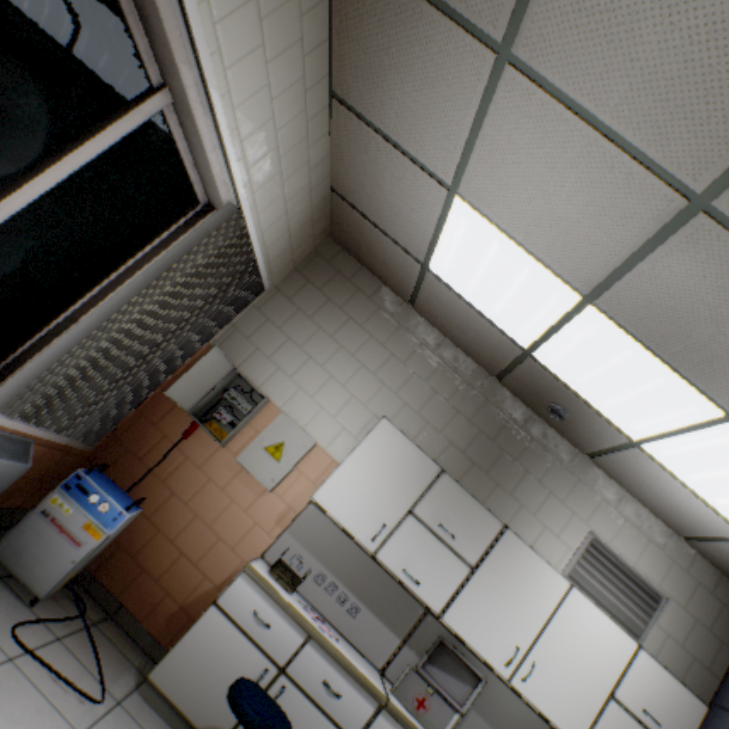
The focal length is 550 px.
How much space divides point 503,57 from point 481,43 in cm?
11

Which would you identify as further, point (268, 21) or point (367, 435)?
point (367, 435)

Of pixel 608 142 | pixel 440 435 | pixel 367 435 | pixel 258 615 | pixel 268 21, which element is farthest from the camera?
pixel 440 435

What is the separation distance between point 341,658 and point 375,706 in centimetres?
36

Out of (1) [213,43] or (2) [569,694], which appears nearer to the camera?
(1) [213,43]

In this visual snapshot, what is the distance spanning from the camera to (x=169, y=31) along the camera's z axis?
2121 mm

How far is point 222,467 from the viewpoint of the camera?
4.40 metres

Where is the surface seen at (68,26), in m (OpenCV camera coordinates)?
(-1.08, -1.25, 2.04)

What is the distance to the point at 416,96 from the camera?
9.05 feet

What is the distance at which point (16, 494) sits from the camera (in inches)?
155

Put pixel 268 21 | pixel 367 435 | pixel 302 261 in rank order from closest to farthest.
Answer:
pixel 268 21 → pixel 367 435 → pixel 302 261

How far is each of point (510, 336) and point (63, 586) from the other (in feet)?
11.0

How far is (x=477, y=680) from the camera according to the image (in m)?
3.94

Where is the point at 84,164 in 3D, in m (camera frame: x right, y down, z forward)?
(-1.24, -0.90, 2.49)

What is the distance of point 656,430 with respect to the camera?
3.48 meters

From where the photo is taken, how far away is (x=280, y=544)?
426 centimetres

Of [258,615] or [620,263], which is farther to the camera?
[258,615]

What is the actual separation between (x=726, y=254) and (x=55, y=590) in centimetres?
394

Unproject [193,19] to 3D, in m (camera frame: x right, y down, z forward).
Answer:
(-0.63, -1.29, 2.04)

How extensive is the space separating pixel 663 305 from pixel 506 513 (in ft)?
7.82

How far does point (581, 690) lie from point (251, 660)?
2.22m

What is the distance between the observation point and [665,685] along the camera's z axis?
12.3 feet

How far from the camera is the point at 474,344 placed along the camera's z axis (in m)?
4.51
